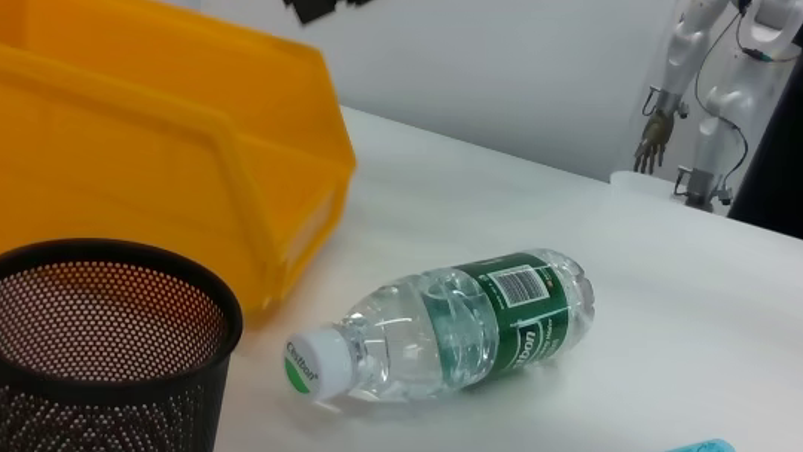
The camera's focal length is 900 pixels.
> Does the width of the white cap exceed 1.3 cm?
yes
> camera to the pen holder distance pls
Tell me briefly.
32 cm.
